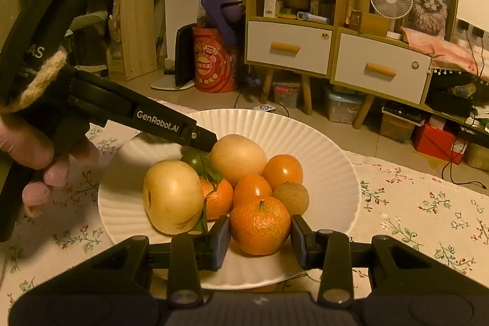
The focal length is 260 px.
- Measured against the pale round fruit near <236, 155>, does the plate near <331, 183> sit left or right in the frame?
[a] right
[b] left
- a
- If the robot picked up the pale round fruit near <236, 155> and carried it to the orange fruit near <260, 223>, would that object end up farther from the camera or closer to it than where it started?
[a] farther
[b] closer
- b
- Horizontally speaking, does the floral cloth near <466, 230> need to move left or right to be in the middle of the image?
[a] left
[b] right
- a
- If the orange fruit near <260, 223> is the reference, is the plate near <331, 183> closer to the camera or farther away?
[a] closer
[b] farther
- b
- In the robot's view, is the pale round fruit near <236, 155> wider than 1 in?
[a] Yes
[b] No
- a
